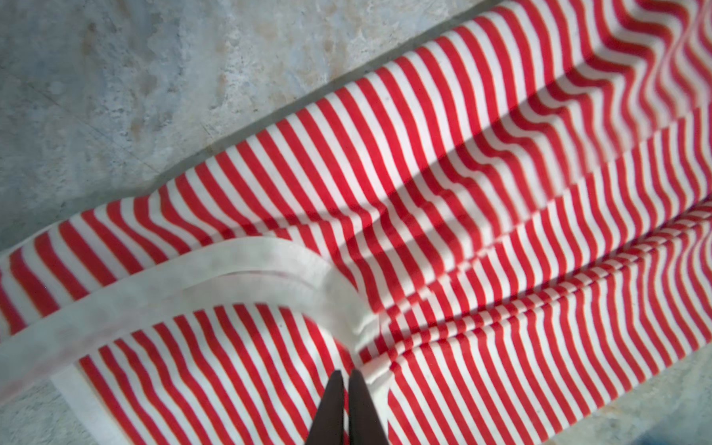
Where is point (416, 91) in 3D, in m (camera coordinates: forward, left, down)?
(0.120, -0.026, -0.054)

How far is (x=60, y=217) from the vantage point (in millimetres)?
110

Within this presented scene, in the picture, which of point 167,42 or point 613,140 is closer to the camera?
point 167,42

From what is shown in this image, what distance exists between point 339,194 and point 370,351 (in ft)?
0.247

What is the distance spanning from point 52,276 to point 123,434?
0.249 feet

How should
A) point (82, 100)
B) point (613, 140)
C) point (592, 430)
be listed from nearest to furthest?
point (82, 100) < point (613, 140) < point (592, 430)

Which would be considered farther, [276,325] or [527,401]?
[527,401]

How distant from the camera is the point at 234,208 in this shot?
11.5 cm

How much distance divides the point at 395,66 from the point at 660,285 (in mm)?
175

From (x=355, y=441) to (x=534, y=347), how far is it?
0.123m

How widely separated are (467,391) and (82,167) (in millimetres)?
207

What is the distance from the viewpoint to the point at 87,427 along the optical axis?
11.8cm

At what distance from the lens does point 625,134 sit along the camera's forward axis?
13.0 centimetres

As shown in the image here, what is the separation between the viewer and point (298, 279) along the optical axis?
0.397 feet

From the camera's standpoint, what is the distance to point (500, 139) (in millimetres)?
126

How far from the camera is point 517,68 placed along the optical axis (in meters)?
0.124

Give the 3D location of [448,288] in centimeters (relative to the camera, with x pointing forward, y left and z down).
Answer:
(13.4, -4.6, 3.1)

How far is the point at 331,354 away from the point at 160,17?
6.16 inches

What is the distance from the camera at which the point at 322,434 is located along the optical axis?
0.064m

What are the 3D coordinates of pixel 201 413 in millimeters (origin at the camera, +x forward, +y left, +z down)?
(123, 74, 86)

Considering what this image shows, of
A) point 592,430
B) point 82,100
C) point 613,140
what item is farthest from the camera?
point 592,430

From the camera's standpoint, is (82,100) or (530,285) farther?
(530,285)

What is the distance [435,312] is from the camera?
0.135 metres
